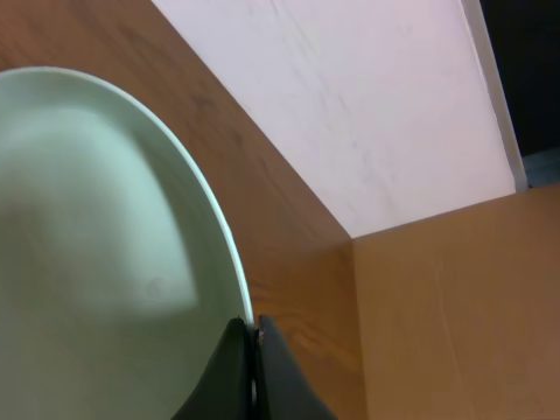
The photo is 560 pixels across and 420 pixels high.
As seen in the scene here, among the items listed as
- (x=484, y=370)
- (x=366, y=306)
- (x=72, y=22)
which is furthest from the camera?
(x=366, y=306)

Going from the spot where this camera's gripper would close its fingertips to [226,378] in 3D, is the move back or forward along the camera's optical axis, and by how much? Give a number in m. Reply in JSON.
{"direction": "back", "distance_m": 0.031}

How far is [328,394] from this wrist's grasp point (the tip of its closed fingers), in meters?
0.580

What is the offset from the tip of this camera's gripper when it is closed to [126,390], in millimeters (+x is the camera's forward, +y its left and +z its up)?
(34, 44, -29)

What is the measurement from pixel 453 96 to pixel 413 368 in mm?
498

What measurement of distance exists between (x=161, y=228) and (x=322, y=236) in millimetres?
687

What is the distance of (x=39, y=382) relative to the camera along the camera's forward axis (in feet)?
0.435

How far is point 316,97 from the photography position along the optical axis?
65.5 cm

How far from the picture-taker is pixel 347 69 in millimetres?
614

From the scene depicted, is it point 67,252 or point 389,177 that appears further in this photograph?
point 389,177

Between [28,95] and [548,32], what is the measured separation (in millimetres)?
769

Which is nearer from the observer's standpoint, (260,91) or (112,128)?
(112,128)

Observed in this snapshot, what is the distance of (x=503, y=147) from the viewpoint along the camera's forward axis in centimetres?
75.0

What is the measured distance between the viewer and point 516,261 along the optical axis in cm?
77.0

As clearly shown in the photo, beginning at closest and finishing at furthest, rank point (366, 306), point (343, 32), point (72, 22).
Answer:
1. point (72, 22)
2. point (343, 32)
3. point (366, 306)

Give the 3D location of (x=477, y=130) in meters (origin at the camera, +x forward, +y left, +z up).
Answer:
(0.717, -0.354, 0.144)

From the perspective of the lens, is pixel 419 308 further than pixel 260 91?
Yes

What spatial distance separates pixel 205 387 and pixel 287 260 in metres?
0.574

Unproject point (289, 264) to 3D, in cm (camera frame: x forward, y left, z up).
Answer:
(63.6, -1.5, -9.0)

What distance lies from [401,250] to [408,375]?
0.886 ft

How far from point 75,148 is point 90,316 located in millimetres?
62

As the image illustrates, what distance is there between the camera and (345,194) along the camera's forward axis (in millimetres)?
851

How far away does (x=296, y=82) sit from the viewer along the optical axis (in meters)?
0.632

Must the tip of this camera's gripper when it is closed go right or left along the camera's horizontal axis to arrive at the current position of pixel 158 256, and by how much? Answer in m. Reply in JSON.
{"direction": "left", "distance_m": 0.032}

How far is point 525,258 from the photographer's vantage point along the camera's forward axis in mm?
765

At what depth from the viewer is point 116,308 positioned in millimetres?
131

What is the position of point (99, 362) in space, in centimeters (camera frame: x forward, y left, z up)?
(13.1, 6.5, -5.5)
